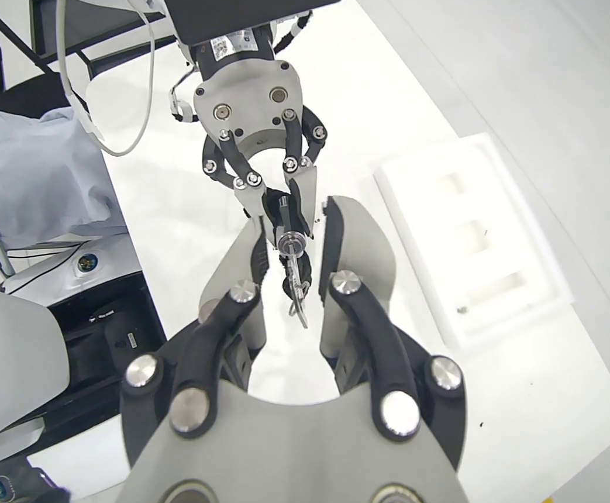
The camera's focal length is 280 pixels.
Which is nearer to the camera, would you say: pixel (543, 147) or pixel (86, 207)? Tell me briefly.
Pixel (86, 207), I think.
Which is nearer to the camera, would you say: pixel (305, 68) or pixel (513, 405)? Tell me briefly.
Pixel (513, 405), I think.
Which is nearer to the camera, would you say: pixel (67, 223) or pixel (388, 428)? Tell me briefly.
Pixel (388, 428), I think.
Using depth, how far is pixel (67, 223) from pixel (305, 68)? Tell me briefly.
It's about 0.579 m.
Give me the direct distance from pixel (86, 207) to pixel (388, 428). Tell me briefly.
It's about 0.657 m.
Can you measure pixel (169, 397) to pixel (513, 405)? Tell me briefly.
My estimate is 0.543 m.
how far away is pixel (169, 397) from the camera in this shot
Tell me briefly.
Pixel (169, 397) sits about 0.072 m away.
